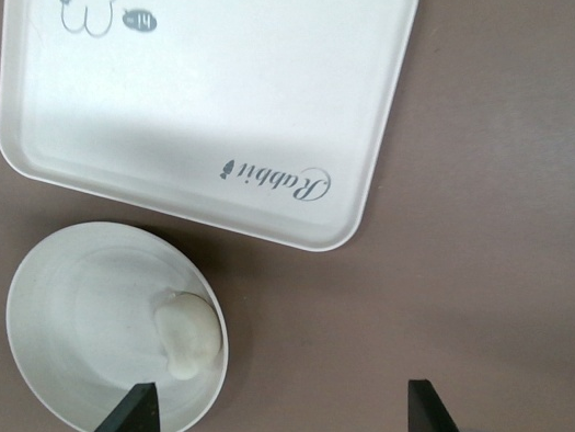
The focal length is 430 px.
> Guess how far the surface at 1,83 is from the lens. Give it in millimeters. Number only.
361
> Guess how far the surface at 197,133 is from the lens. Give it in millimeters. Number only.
344
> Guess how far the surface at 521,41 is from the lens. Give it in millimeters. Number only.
293
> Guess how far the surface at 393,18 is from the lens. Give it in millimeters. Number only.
304
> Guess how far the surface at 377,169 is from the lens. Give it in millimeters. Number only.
325
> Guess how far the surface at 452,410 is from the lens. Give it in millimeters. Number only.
342
